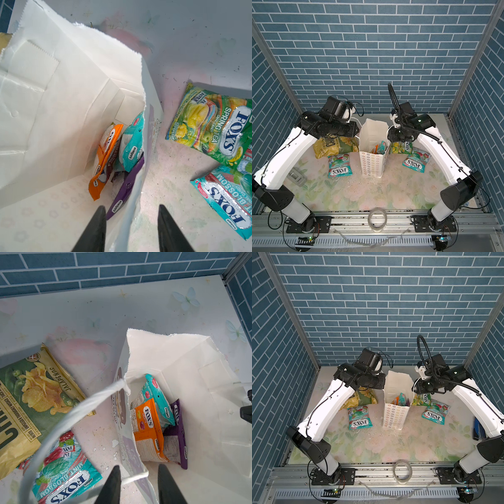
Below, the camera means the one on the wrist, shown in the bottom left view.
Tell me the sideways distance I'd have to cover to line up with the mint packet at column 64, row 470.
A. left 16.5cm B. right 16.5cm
A
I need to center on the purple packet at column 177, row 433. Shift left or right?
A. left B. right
B
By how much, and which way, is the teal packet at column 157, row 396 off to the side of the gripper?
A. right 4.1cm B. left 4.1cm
A
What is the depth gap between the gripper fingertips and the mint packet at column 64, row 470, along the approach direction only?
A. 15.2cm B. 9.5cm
A
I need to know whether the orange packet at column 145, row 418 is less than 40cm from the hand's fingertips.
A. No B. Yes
B
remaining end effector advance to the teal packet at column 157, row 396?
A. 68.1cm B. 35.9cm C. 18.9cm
C
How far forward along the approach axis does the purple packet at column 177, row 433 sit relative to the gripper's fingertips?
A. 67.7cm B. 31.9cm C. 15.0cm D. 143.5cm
C
